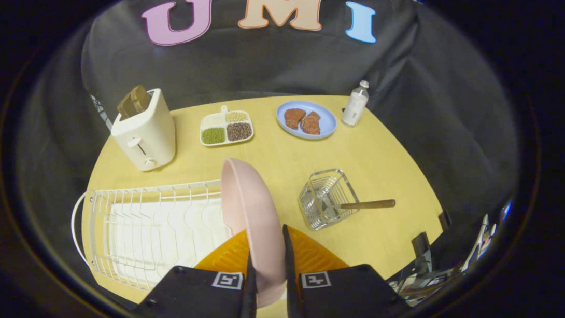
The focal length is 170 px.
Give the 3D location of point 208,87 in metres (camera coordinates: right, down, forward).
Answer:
(-0.336, -0.385, 0.670)

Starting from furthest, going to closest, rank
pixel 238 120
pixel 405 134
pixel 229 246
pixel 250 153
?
pixel 405 134, pixel 238 120, pixel 250 153, pixel 229 246

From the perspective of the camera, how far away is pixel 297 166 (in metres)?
0.451

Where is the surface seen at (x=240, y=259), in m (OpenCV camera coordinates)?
(-0.024, 0.070, 0.084)

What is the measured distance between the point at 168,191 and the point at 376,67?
113.7 centimetres

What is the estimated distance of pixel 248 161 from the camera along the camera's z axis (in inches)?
17.51

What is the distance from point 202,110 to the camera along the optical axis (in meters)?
0.588

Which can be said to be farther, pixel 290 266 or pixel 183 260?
pixel 183 260

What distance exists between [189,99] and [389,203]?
2.864ft

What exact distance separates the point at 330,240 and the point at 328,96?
0.721 metres

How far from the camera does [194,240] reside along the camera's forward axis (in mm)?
273

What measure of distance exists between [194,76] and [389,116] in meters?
1.190

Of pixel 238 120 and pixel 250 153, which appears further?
pixel 238 120

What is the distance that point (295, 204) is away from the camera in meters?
0.376

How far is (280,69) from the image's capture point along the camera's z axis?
68.3 cm

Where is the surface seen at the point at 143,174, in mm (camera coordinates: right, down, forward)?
(-397, 47, 365)

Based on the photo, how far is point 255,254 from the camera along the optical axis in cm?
8.3

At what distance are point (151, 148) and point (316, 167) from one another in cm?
43.5

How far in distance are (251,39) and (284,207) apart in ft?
2.335

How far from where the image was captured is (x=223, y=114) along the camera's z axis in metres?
0.556

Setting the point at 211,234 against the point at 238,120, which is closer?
the point at 211,234

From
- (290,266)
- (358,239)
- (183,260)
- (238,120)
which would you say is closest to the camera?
(290,266)

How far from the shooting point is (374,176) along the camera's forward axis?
1.500 ft
